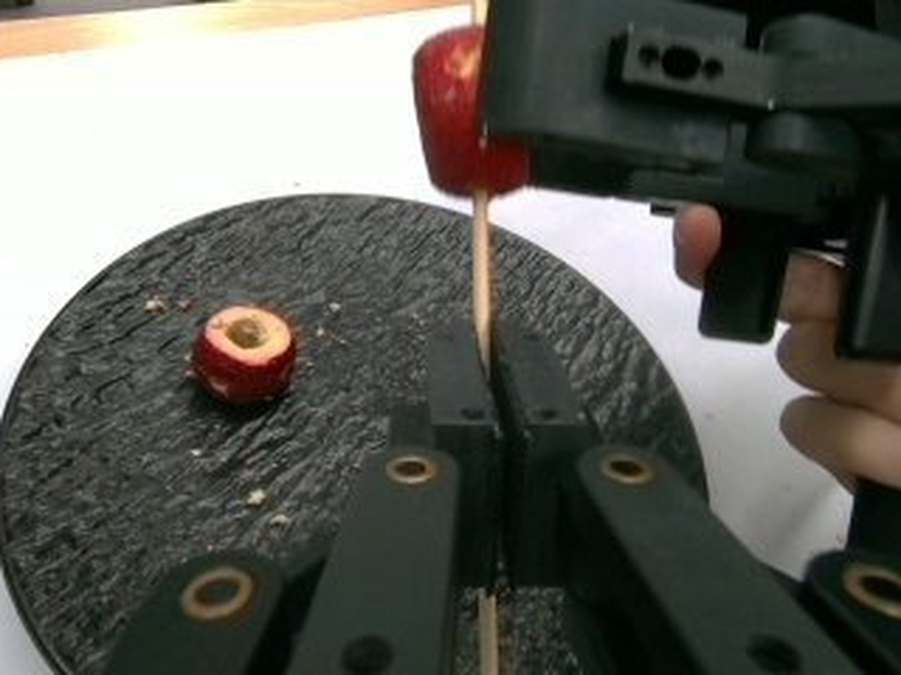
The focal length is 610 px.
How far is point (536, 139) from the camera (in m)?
0.094
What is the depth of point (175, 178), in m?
0.281
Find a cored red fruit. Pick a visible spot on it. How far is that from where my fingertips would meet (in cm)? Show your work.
Where the fingertips would meet: pixel (472, 378), depth ≈ 11.4 cm
Cored red fruit: pixel (474, 164), depth ≈ 9.1 cm
Ahead = object depth - fingertip depth = 9.1 - 11.4 = -2.3 cm
Right of the fingertips ≈ -0.1 cm
Down from the fingertips ≈ -3.3 cm
Total distance = sqrt(ahead^2 + right^2 + down^2) = sqrt((-2.3)^2 + (-0.1)^2 + (-3.3)^2) = 4.0 cm
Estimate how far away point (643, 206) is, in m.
0.338
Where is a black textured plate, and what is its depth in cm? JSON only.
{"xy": [130, 465], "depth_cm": 16.9}
